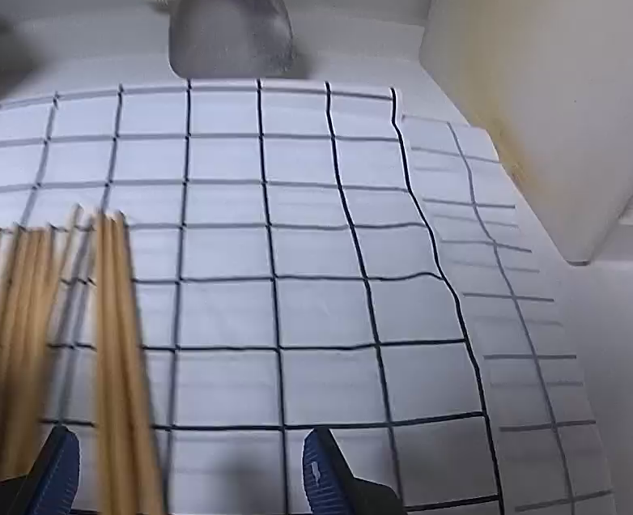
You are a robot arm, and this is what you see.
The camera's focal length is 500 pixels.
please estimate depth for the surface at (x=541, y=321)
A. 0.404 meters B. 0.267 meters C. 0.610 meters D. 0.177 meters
B. 0.267 meters
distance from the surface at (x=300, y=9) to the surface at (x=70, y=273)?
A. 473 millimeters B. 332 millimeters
B. 332 millimeters
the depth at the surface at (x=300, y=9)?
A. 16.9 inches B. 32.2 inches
A. 16.9 inches
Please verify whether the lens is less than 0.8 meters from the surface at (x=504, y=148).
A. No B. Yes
B. Yes
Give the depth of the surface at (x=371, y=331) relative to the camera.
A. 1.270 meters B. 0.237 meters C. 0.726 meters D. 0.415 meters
B. 0.237 meters
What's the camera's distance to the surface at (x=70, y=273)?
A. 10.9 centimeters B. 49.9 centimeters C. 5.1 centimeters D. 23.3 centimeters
D. 23.3 centimeters
